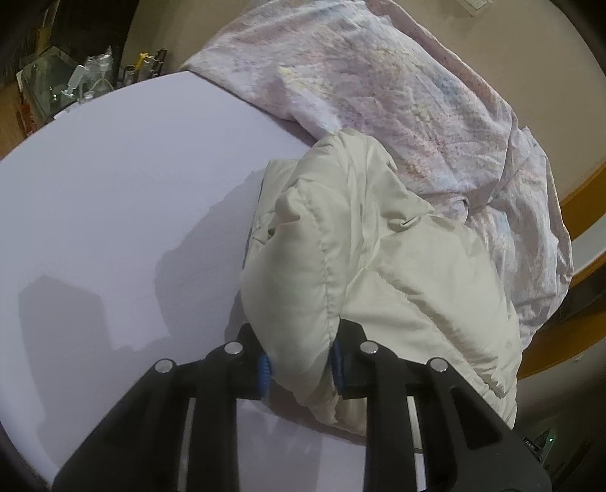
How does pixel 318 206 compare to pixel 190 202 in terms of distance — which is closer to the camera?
pixel 318 206

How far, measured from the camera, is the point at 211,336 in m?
0.138

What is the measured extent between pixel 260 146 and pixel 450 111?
0.993 ft

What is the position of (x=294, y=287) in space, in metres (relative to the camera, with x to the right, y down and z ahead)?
(-0.003, 0.014, 0.079)

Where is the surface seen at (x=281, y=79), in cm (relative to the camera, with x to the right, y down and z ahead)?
(-2.9, -23.4, 26.4)

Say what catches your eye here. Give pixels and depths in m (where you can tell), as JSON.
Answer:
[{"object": "cream padded jacket", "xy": [379, 273]}, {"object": "lavender bed sheet", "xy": [114, 208], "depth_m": 0.132}, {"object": "crumpled floral duvet", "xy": [398, 95], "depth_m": 0.263}]

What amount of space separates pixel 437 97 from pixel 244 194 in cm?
32.2

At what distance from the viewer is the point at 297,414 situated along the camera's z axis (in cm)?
13.9

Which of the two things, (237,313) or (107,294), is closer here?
(107,294)

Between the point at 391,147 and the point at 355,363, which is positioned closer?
the point at 355,363

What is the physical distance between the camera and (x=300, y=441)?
12.8cm

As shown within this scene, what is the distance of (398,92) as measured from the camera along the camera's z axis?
10.26 inches

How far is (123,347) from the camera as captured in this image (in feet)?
0.331

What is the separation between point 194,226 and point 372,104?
290mm

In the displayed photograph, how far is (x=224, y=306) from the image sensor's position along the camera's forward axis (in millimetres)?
152

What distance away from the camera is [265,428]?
4.82 inches

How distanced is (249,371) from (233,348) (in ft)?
0.034

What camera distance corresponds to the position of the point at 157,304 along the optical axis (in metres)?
0.127
